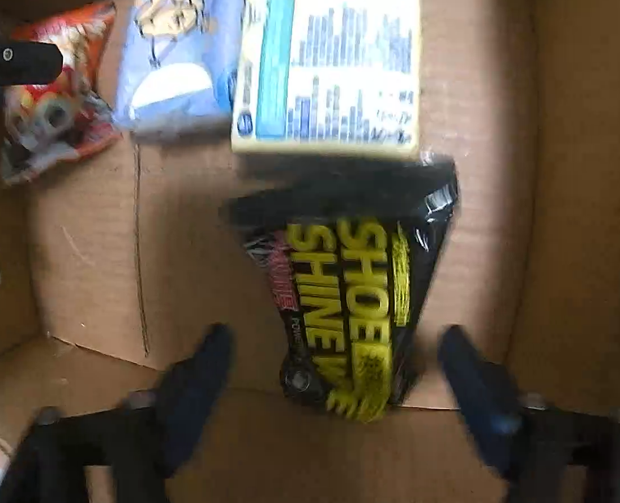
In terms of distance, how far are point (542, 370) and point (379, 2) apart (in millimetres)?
166

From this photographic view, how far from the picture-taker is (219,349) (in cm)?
9.4

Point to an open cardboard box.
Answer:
(615,149)

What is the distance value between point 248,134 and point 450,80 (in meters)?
0.103

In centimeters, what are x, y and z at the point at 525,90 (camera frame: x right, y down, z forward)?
(10.6, -8.0, 13.8)

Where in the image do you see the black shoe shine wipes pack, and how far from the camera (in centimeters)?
[354,296], 14.1 centimeters

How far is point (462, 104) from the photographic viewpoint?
147 mm

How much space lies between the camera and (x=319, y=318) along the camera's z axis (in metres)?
0.149

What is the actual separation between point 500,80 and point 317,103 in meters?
0.105

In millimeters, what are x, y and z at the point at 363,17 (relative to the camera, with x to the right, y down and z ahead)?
(16, -74, 93)

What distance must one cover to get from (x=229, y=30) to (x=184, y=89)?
0.100 ft

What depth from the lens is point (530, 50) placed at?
0.132 metres

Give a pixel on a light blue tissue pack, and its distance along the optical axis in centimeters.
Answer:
[184, 35], 12.6 centimeters

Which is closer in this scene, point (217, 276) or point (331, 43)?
point (331, 43)

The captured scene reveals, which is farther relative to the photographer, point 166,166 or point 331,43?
point 166,166

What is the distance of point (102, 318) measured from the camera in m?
0.216

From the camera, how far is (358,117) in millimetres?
102

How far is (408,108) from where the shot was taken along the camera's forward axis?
10.0 cm

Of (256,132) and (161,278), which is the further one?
(161,278)

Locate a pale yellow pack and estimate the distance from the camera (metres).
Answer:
(331, 41), 0.096 metres

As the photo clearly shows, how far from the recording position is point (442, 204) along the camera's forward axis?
0.118 metres
